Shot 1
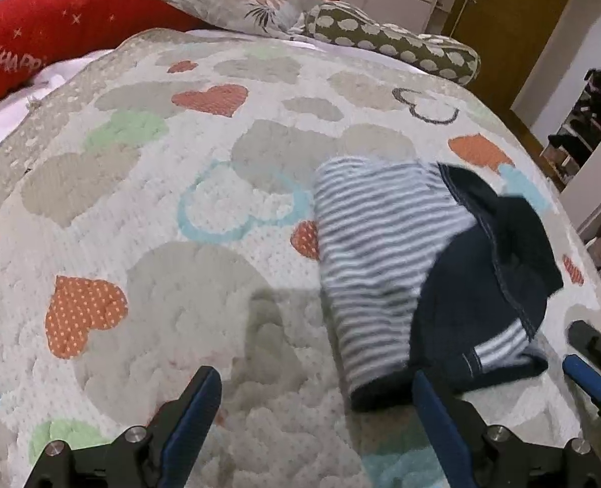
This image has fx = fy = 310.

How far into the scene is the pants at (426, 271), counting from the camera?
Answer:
about 6.4 inches
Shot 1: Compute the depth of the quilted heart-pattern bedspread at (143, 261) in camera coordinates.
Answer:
about 7.0 inches
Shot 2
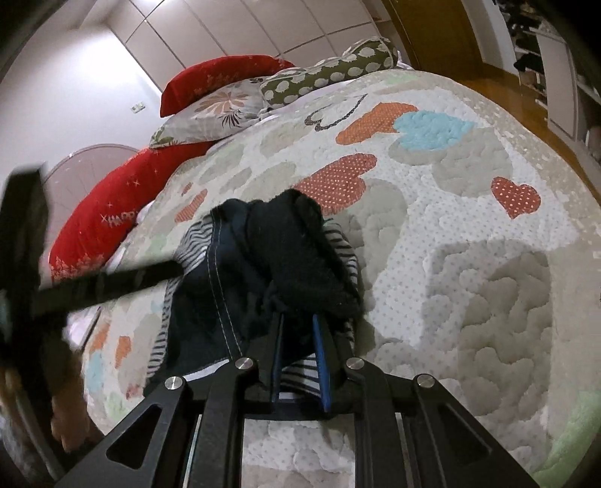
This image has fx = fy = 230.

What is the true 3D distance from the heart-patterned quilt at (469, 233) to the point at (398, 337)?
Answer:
about 3.2 inches
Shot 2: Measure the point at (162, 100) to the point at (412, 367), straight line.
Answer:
about 37.9 inches
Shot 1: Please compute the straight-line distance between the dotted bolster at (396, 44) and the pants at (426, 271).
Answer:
about 25.4 inches
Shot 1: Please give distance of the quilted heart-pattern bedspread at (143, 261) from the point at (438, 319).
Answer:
about 6.9 inches
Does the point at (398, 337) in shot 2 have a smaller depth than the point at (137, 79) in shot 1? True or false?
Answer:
true
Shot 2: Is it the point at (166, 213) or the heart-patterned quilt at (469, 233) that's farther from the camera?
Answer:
the point at (166, 213)
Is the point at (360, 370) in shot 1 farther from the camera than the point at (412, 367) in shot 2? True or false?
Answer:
true
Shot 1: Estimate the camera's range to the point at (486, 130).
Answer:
about 16.5 inches
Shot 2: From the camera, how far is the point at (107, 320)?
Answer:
about 13.1 inches
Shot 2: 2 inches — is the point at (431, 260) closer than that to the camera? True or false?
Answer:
false
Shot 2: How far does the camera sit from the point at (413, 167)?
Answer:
about 6.7 inches
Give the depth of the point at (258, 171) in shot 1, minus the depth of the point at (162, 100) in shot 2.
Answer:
-13.3 inches
